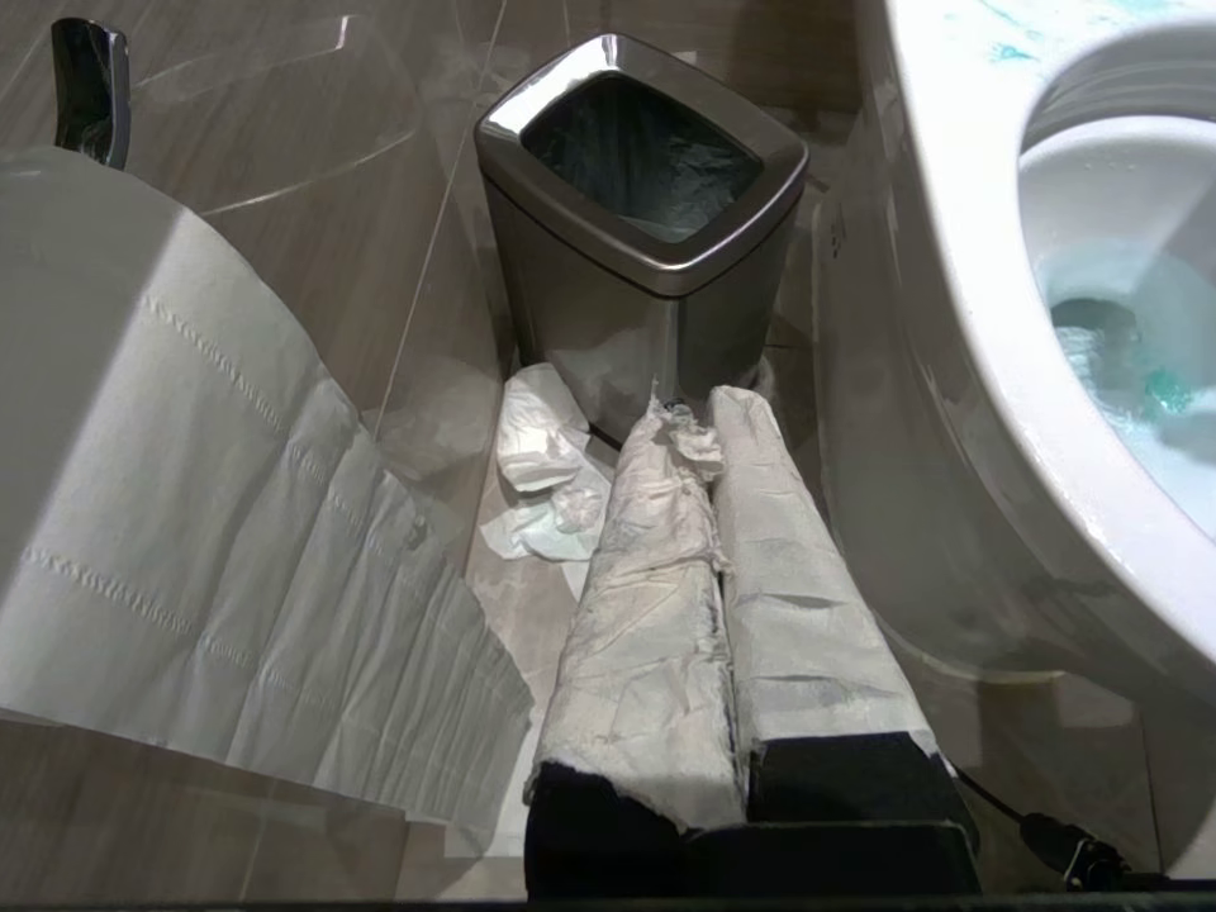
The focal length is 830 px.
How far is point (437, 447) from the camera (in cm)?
62.5
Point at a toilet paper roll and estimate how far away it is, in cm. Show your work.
Pixel: (126, 549)
Endpoints: (123, 736), (239, 256)
Span in the image = √((239 − 123)² + (736 − 256)²) = 494 px
Real span ≈ 9.7 cm
Depth = focal length × real span ÷ span in the image = 830 × 9.7 ÷ 494 = 16.3 cm
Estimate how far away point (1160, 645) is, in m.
0.33
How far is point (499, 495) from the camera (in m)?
0.78
